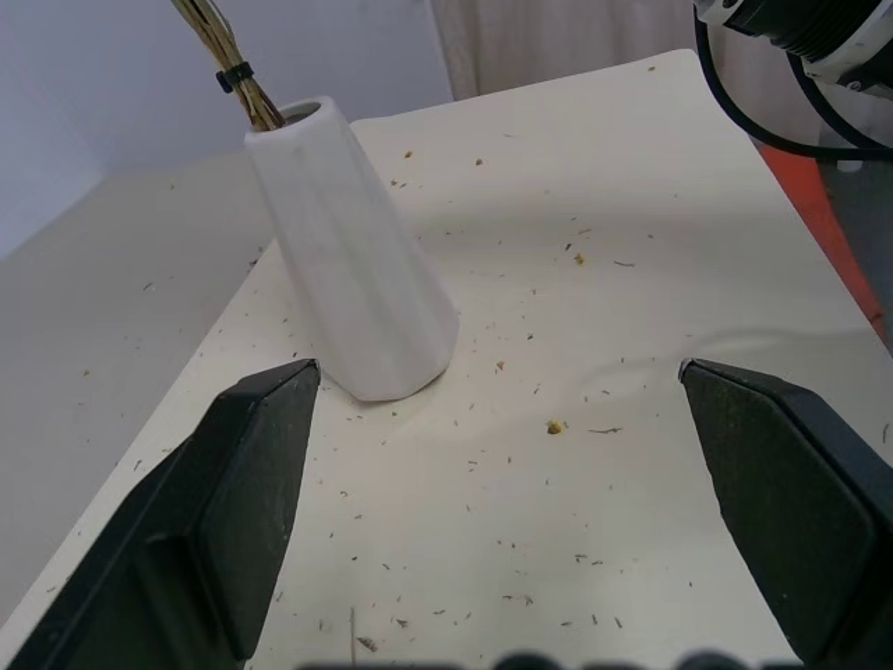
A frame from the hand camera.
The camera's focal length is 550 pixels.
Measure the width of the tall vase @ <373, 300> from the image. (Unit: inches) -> 2.3in
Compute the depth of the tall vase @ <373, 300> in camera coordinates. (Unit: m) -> 0.252m
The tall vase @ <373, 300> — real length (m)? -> 0.137m
